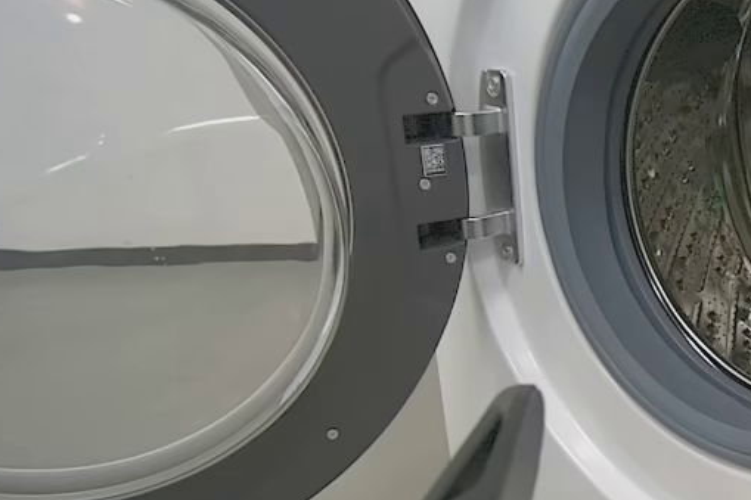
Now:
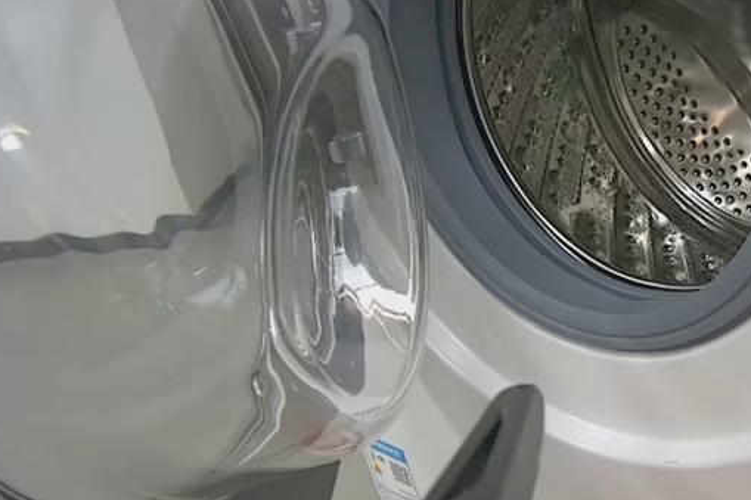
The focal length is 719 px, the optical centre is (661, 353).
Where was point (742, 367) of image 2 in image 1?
out of view
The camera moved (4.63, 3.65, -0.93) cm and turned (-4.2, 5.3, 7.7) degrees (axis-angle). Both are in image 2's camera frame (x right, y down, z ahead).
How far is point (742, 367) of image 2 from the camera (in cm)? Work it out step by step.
Match in image 1: out of view, so can't triangulate
Depth by eye ≈ 44.5 cm
